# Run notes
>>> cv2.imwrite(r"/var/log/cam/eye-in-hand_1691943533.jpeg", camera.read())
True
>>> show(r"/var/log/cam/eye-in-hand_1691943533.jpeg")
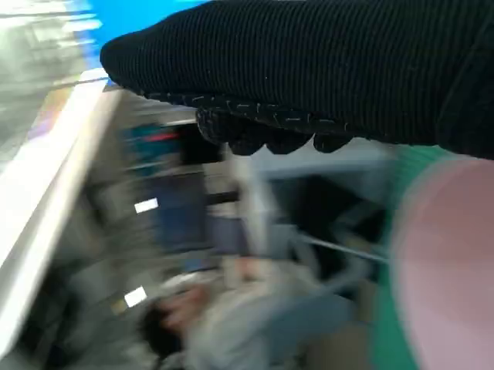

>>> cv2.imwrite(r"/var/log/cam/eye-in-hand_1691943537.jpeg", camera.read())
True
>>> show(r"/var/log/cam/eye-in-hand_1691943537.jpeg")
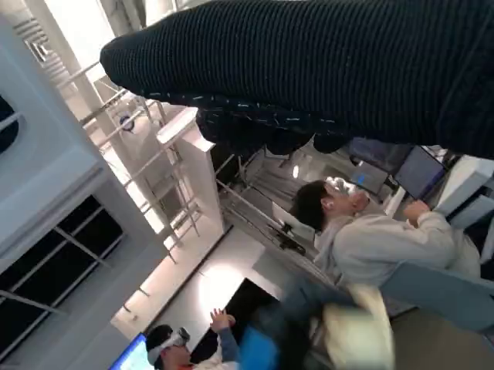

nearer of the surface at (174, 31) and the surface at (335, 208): the surface at (174, 31)
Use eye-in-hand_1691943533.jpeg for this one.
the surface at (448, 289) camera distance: 8.5 inches
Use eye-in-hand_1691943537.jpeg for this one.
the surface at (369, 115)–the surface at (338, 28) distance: 0.7 inches
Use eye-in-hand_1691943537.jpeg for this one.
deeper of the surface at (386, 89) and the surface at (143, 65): the surface at (143, 65)
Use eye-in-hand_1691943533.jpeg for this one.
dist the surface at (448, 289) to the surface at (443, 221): 2.0 inches
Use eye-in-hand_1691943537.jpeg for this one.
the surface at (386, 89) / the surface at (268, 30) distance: 1.1 inches
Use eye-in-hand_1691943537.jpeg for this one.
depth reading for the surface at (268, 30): 2.6 inches
